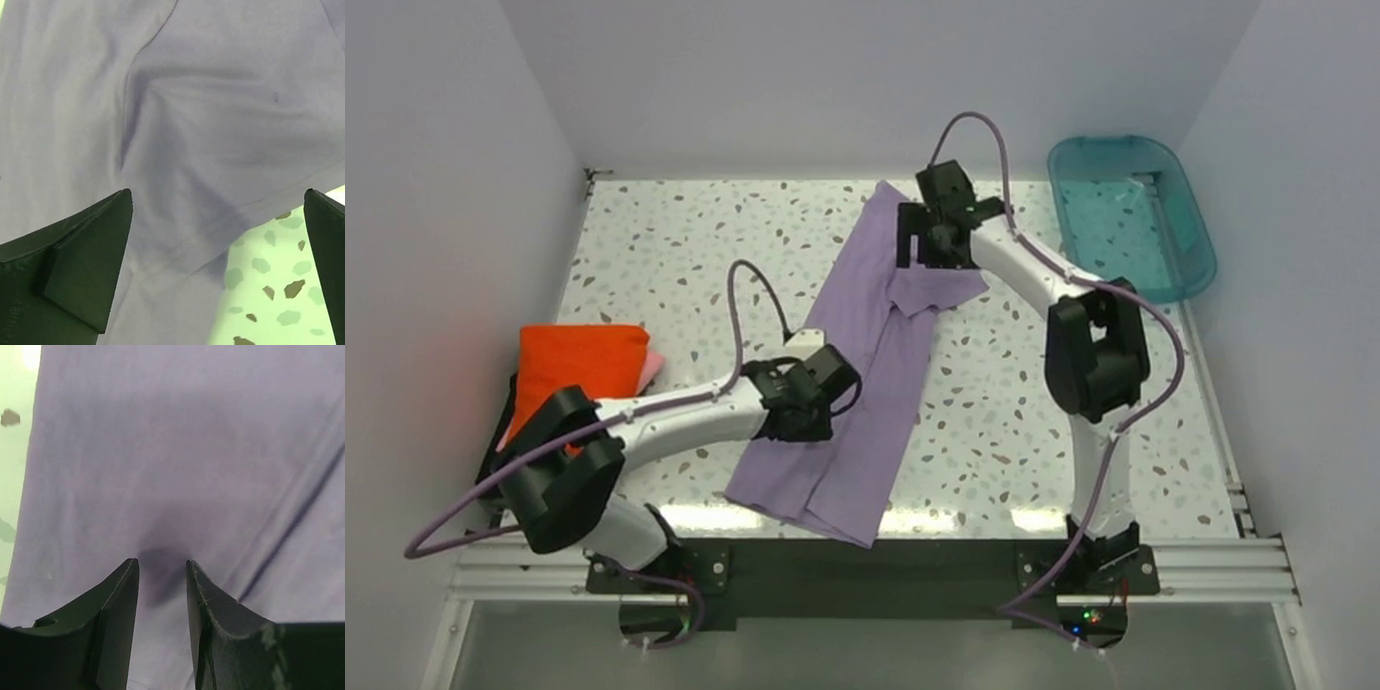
Find the distance between the sleeve at (x=261, y=122) and the camera. Round it.
=> about 9 in
You're trying to reach the sleeve at (x=261, y=122). Move left or right?
=> right
